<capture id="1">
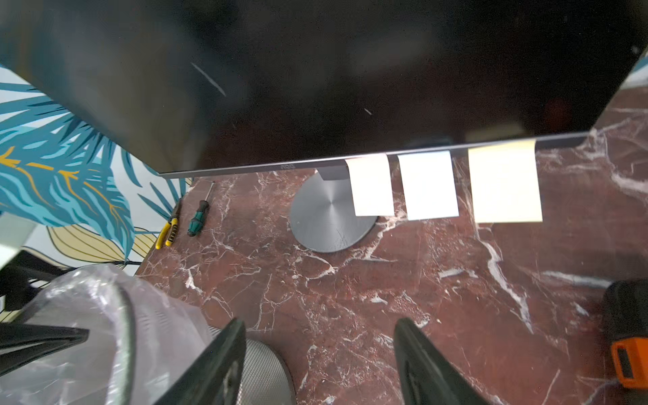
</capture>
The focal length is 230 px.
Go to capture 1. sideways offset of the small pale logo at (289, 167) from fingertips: 4.6 centimetres to the left
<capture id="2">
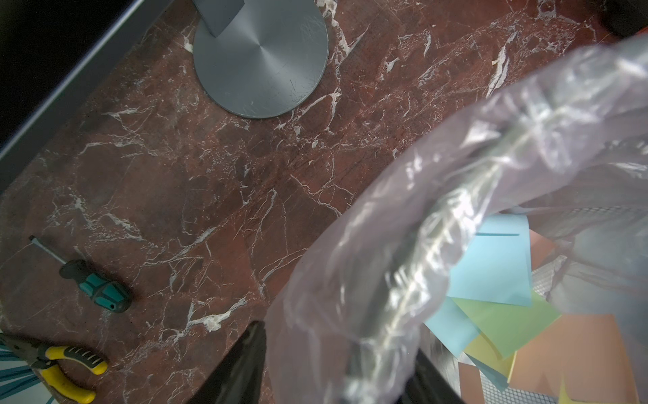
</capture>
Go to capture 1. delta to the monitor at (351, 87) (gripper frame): 2.8 centimetres to the right, then 8.0 centimetres up, then 16.5 centimetres forward
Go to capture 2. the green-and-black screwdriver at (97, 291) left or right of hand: left
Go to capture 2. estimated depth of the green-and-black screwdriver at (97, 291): 29.7 centimetres
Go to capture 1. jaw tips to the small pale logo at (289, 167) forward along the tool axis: 25.3 centimetres
